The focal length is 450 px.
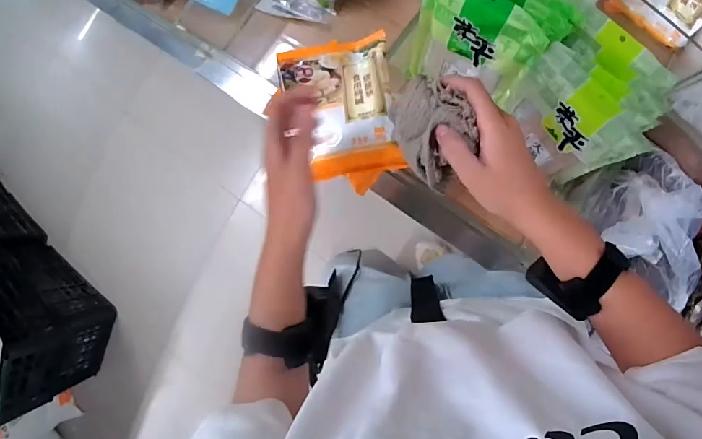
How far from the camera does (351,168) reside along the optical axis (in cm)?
46.1

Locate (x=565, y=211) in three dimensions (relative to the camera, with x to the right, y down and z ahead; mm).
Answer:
(162, -7, 310)

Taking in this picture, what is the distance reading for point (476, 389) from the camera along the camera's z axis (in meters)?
0.246

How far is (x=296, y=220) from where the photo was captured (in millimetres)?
342

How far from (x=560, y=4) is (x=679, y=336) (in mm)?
347

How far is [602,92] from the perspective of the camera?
0.400 meters

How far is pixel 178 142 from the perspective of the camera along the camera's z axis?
4.021 feet

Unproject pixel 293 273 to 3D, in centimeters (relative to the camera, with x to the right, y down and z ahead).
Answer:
(-4.7, 4.2, 35.2)

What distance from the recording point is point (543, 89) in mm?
454

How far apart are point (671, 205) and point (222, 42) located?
725 millimetres

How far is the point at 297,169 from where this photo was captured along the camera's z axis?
0.339 meters

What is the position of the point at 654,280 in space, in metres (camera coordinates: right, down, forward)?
(0.398, 0.081, 0.484)

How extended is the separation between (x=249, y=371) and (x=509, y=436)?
0.728ft

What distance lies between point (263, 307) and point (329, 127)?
0.206m

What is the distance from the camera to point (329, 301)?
414 mm

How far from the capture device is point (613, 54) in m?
0.398
